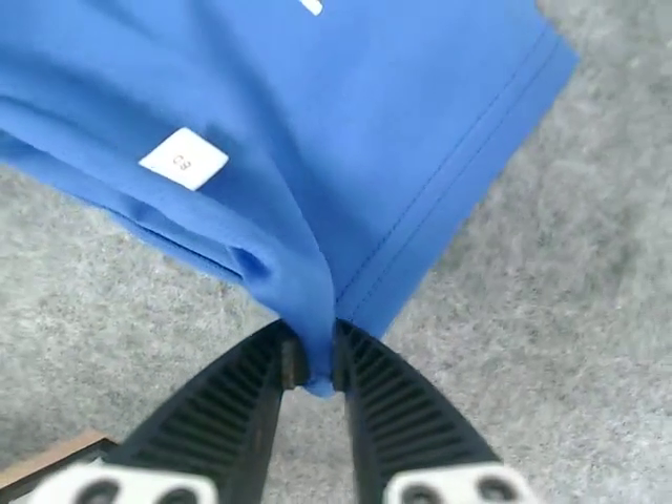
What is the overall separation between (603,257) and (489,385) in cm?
7.2

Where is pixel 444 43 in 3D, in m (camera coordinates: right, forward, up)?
(0.032, 0.157, 0.069)

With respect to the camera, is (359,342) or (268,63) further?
(268,63)

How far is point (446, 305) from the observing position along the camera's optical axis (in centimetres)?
19.6

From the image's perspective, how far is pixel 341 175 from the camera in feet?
0.544

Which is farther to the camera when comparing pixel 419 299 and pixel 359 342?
pixel 419 299

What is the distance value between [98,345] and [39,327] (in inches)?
0.90

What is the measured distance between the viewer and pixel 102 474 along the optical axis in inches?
2.82

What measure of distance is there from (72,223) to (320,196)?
92mm

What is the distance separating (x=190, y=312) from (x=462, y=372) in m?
0.117

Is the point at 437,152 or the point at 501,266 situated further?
the point at 501,266

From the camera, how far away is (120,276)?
0.181m

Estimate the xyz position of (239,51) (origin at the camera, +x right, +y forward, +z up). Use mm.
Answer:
(-34, 152, 64)

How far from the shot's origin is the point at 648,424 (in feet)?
0.735

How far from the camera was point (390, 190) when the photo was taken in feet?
0.555

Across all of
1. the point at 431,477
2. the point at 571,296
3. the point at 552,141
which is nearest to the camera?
the point at 431,477

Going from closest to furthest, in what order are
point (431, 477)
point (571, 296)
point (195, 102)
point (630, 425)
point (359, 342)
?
point (431, 477) < point (359, 342) < point (195, 102) < point (571, 296) < point (630, 425)

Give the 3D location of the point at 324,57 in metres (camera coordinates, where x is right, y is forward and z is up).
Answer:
(-0.007, 0.155, 0.064)

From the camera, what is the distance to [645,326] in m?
0.207

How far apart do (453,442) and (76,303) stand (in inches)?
6.23

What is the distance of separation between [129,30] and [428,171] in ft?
0.350

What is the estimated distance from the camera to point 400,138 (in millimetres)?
164

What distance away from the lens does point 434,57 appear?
15.8 cm
